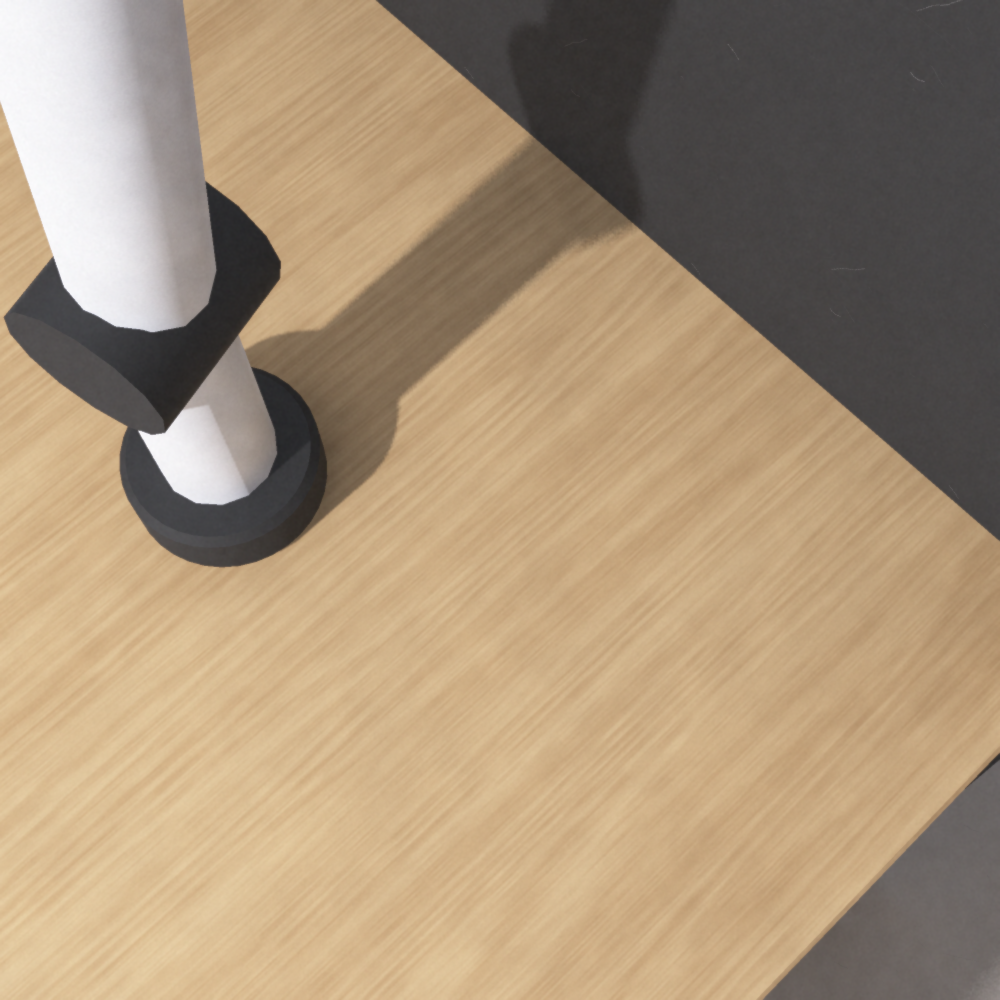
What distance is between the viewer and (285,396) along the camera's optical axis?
75.9cm

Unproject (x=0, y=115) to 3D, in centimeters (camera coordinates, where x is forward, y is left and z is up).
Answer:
(87.0, 27.9, 21.5)

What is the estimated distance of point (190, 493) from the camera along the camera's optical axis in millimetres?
728

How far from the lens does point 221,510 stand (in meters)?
0.736

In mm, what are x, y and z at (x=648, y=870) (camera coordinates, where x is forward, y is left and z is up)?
(702, -67, -167)

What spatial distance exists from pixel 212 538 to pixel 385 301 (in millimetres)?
167

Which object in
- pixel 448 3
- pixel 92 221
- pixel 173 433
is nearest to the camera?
pixel 92 221

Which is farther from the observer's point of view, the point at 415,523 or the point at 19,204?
the point at 19,204

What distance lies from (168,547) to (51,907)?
17.4 cm

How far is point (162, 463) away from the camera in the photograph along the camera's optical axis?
708mm

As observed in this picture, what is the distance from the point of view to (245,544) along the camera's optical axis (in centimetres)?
73.6

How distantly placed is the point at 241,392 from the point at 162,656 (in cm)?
15.2

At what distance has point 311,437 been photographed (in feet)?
2.462

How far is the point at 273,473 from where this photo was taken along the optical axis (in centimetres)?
74.3

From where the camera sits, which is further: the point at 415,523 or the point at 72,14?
the point at 415,523

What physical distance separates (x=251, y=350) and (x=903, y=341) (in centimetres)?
32.9

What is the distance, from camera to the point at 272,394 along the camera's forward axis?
75.9cm

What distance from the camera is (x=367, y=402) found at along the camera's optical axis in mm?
795

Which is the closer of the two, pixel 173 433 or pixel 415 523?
pixel 173 433

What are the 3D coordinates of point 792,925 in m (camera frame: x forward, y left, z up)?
(0.691, -0.130, -0.189)

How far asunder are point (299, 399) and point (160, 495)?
0.082 metres

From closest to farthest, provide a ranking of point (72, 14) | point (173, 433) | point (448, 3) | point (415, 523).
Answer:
1. point (72, 14)
2. point (173, 433)
3. point (415, 523)
4. point (448, 3)

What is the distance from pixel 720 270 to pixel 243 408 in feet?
0.860
